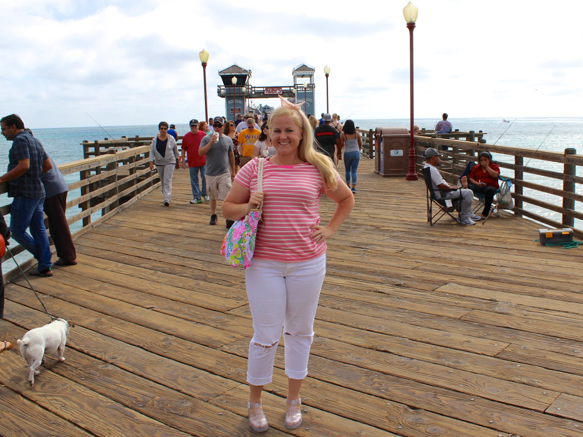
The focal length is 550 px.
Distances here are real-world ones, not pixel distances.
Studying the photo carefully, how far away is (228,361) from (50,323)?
46.8 inches

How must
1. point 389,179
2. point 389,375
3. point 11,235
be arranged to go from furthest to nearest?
point 389,179, point 11,235, point 389,375

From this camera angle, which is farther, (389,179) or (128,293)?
(389,179)

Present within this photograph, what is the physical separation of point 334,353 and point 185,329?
1211 millimetres

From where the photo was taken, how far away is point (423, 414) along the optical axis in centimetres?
287

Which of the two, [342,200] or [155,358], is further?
[155,358]

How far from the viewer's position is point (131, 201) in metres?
11.2

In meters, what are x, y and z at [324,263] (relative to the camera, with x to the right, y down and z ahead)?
(0.16, 0.22, 2.65)

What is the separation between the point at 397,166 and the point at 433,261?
335 inches

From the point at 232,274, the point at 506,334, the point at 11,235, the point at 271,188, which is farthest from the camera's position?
the point at 232,274

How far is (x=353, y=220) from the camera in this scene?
8.73m

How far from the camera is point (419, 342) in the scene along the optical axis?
3820 mm

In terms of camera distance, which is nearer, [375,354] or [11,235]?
[375,354]

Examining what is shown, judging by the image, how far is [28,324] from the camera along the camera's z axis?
4.36m

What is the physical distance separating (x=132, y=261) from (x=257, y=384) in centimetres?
412

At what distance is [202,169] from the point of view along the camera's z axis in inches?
464

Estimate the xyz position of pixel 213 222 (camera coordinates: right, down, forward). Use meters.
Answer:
(-1.24, 0.06, 8.70)

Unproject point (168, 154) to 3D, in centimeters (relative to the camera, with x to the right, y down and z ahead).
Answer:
(-237, -124, 1059)

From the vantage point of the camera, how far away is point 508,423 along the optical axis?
9.05 ft

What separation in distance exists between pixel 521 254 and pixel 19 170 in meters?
5.35

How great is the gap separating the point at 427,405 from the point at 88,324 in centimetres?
272

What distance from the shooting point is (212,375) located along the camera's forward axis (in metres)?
3.39

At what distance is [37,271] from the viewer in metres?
5.86
